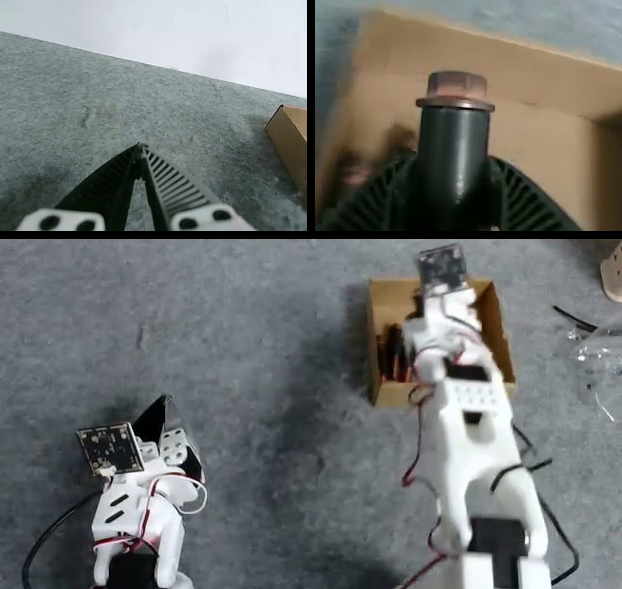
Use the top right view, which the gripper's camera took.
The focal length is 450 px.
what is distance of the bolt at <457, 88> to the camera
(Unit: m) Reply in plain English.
The distance between the lens and the bolt at <457, 88> is 0.122 m.
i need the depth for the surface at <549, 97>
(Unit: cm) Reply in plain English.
The distance from the camera to the surface at <549, 97> is 24.6 cm.
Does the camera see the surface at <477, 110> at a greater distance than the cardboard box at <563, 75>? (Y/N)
N
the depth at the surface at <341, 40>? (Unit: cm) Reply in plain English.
The surface at <341, 40> has a depth from the camera of 24.9 cm.
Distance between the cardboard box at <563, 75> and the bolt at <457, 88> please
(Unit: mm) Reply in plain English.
The estimated distance from the bolt at <457, 88> to the cardboard box at <563, 75> is 116 mm.
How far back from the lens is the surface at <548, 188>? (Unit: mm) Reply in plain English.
The camera is separated from the surface at <548, 188> by 236 mm.
